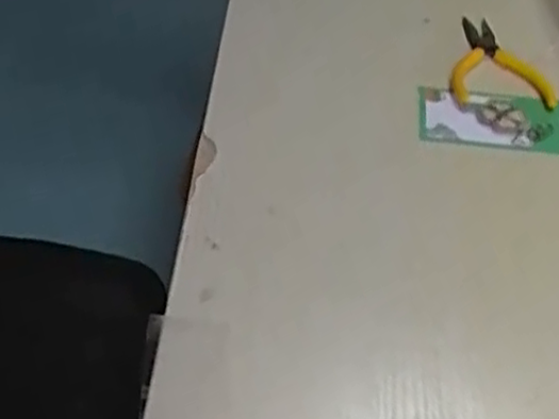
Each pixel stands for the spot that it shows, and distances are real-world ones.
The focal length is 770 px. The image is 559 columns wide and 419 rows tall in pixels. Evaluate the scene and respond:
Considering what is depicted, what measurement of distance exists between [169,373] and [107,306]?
0.392 metres

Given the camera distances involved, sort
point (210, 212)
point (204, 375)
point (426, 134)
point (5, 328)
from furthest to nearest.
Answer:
1. point (5, 328)
2. point (426, 134)
3. point (210, 212)
4. point (204, 375)

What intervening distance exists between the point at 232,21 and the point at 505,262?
1.043ft

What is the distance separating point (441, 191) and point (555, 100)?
13.9cm

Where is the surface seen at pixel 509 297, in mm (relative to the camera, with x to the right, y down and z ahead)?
(127, 48, 419)

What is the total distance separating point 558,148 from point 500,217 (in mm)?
92

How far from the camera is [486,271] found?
0.432 meters

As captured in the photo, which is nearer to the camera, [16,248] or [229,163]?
[229,163]

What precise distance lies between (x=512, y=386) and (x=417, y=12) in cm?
36.5

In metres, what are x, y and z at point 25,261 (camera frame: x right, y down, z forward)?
(-0.246, 0.050, 0.750)

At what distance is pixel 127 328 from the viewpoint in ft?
2.478

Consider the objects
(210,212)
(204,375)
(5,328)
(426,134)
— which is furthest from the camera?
(5,328)

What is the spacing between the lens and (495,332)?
0.401m

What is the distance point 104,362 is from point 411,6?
1.454 feet

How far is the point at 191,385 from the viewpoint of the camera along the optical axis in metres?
0.372

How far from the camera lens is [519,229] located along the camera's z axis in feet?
1.518

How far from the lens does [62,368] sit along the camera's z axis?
75.0cm

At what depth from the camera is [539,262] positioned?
1.456 ft

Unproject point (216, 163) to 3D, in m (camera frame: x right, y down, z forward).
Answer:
(-0.040, -0.030, 0.491)

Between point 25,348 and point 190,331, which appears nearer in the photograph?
point 190,331

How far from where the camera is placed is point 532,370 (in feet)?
1.269

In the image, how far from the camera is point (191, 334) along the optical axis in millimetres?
392

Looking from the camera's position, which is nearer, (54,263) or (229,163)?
(229,163)
